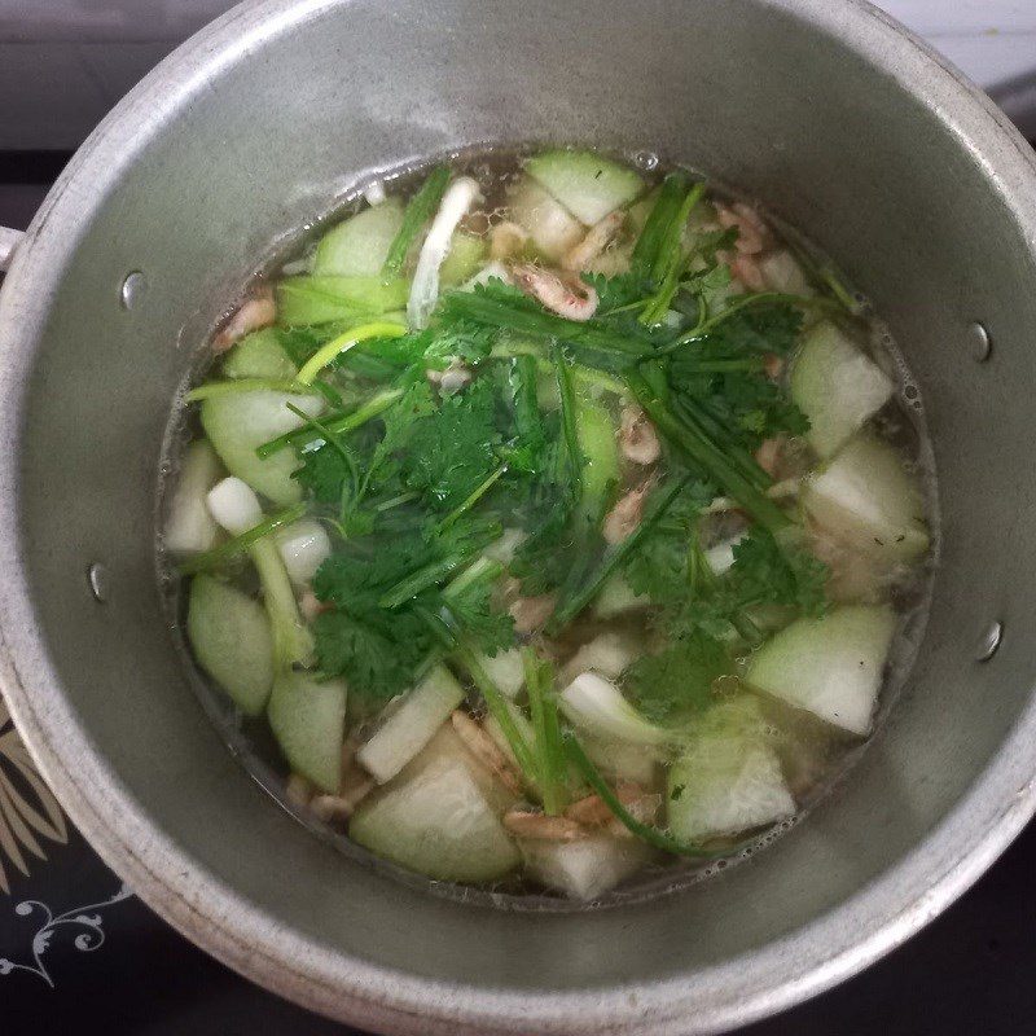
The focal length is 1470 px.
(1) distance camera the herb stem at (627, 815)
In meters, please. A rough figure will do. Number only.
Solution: 0.35
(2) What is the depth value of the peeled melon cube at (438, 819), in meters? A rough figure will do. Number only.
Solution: 0.36
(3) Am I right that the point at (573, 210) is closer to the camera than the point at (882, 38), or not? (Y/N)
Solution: N.
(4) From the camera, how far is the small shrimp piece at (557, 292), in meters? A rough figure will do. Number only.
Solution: 0.39
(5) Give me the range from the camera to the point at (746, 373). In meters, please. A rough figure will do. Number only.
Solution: 0.38
